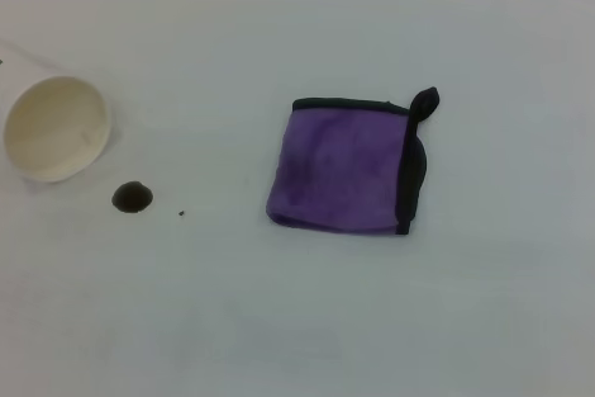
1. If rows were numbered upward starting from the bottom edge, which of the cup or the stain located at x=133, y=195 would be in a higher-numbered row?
the cup
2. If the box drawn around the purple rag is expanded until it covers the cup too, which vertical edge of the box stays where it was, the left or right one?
right
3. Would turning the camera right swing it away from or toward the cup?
away from
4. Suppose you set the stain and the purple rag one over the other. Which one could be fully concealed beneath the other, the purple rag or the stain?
the stain
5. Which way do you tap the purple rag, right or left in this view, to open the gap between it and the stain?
right
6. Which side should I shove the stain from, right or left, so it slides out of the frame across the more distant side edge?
left
